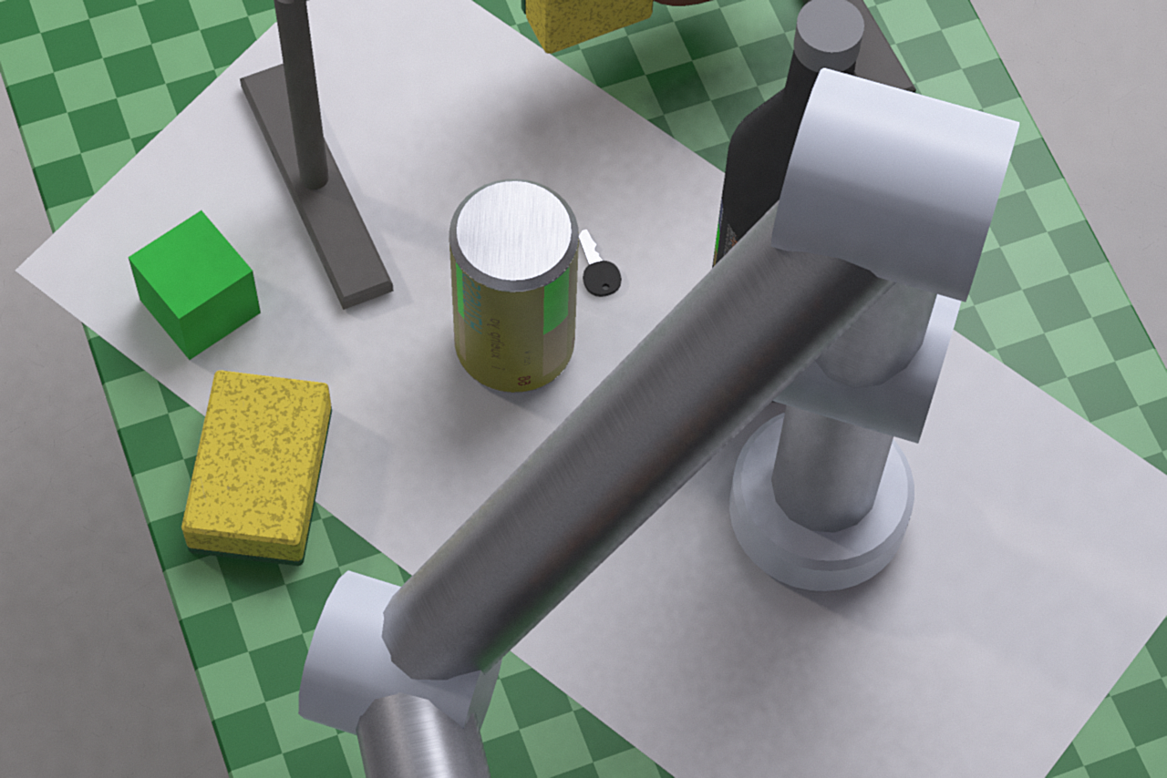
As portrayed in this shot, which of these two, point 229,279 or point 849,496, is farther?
point 229,279

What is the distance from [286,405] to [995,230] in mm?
412

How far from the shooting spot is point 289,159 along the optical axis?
1.441m

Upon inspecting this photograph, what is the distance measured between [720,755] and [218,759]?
2.486 ft

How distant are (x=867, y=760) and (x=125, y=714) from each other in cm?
84.5

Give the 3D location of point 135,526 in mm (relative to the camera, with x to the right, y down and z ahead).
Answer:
(-359, 110, 2051)

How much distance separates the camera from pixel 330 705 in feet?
3.848

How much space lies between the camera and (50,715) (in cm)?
197.8

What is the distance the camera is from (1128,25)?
2.293 metres

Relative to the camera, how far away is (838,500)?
1284 millimetres

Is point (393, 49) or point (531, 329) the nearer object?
point (531, 329)

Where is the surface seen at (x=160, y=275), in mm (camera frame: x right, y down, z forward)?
(-225, -61, 1364)

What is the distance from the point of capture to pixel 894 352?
1116 millimetres

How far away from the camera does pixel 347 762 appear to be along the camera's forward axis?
1.294m

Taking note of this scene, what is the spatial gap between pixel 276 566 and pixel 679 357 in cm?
38.2

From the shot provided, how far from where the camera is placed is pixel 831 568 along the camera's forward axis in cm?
131.3

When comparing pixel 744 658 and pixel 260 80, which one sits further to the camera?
pixel 260 80
